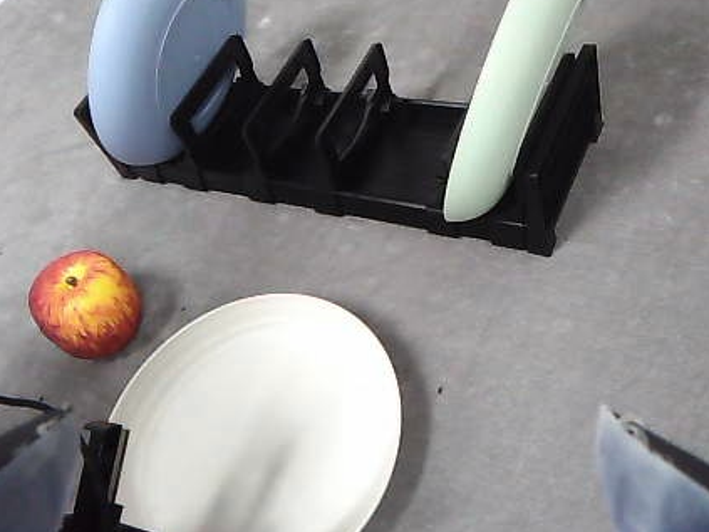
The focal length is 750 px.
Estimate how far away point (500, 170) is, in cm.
42.8
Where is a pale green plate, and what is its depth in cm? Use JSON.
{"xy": [528, 59], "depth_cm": 38.1}
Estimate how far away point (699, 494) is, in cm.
8.5
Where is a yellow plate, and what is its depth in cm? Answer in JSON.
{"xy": [258, 443], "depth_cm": 48.2}
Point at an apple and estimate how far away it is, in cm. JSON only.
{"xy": [87, 302], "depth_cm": 52.2}
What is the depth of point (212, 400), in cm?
50.8
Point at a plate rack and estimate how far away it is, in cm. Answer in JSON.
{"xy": [359, 160], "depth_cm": 59.5}
